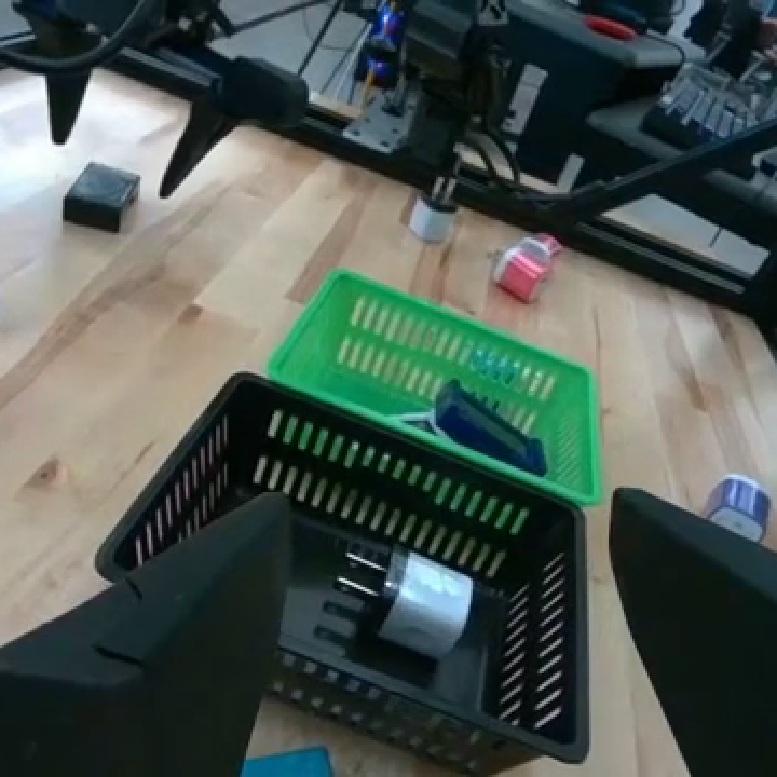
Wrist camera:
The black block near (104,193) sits 44 cm from the camera.
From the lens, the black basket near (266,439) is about 29 cm away.
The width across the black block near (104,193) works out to 4 cm.
